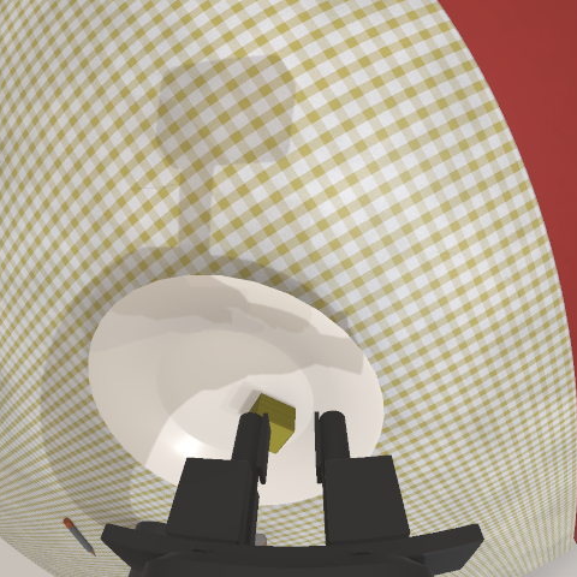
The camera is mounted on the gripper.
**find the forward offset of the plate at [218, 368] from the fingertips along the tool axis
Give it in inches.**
approx. 2.0 inches

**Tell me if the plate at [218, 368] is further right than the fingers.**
no

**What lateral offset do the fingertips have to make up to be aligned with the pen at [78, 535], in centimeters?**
29.6 centimeters left

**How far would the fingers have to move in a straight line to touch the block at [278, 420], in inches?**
approx. 1.9 inches

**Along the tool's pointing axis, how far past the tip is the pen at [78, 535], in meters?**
approx. 0.046 meters

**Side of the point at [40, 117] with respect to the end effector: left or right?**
left

